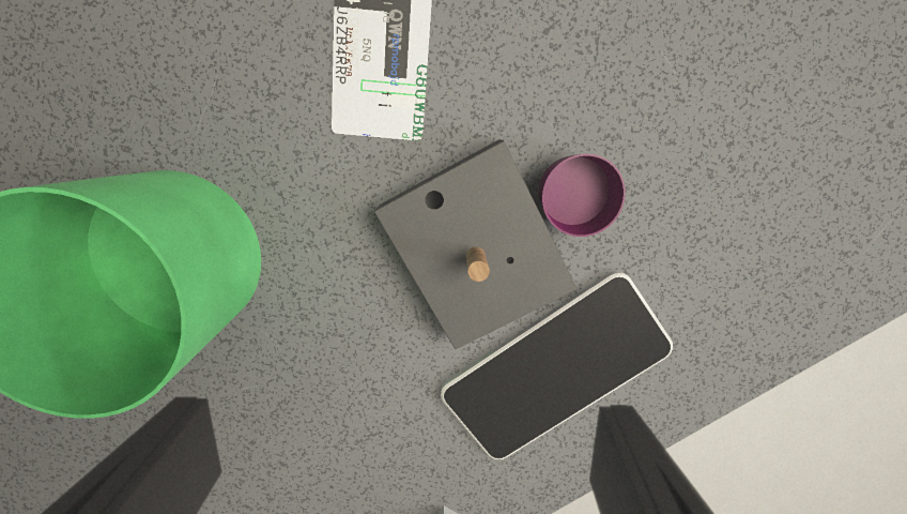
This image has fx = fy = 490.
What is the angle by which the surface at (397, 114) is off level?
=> 0°.
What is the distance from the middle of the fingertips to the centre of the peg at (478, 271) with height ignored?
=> 0.030 metres.
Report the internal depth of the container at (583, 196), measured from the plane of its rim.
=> 0.020 metres.
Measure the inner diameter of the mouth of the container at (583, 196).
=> 0.045 metres.
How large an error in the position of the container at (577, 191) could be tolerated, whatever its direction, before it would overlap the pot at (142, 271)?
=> 0.175 metres.
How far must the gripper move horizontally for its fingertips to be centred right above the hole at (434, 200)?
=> 0.015 metres.
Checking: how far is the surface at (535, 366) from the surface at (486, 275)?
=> 0.099 metres.
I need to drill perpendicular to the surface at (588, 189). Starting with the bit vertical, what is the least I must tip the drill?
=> 0°.
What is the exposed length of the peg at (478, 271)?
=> 0.030 metres.
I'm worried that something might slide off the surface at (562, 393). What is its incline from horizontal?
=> 0°.
